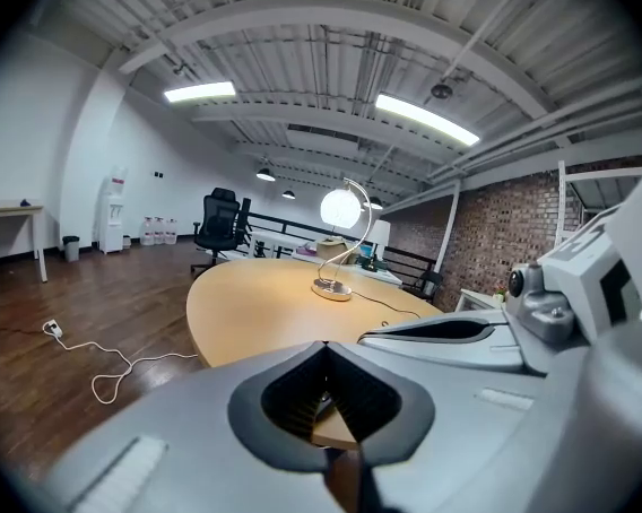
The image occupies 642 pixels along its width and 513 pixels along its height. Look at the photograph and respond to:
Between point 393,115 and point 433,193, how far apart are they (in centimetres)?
208.7

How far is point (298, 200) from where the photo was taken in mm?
5156

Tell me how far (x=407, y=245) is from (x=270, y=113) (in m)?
4.257

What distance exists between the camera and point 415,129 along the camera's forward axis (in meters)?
2.199

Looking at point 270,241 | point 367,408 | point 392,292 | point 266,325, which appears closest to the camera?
point 367,408

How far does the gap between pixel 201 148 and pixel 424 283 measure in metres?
5.655

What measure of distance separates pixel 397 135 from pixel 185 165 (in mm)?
4262

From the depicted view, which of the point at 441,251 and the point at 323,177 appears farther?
the point at 323,177

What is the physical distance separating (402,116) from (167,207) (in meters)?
4.710

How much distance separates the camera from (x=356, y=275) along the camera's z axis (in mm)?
1041

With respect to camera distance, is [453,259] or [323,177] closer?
[453,259]

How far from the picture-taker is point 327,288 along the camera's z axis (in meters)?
0.588

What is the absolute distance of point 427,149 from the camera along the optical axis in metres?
2.331

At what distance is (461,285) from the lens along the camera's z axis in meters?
2.156

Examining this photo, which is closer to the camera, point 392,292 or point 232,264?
point 232,264

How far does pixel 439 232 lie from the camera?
3.036m

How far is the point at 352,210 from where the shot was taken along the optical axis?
518 millimetres

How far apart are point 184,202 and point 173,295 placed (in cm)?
297.3

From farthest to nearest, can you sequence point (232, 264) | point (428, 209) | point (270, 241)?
1. point (428, 209)
2. point (270, 241)
3. point (232, 264)

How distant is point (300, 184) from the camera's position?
508.4 centimetres

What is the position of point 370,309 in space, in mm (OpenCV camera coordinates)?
(170, 182, 563)

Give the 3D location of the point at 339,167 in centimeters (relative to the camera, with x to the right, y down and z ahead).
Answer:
(48.0, -232.3, 415.4)

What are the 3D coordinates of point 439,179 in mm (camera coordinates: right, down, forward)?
(2391, -1586, 2881)
